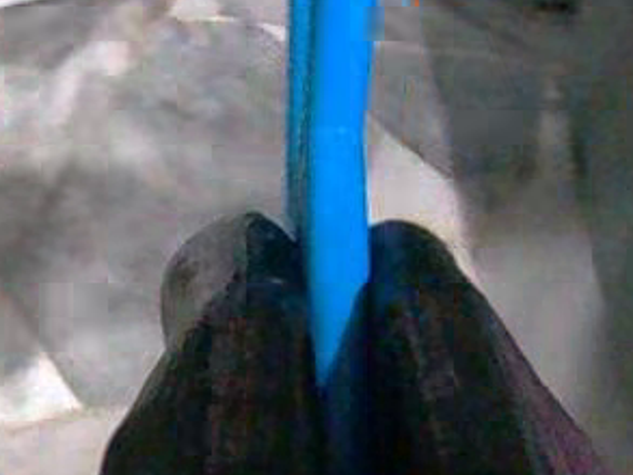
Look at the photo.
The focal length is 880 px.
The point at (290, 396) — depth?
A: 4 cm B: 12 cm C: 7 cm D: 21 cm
C
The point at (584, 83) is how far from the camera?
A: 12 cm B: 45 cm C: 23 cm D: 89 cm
D
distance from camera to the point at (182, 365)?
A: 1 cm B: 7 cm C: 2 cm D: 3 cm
B
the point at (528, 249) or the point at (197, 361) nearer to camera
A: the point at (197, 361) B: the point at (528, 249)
A
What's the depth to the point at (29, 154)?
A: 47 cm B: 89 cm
B
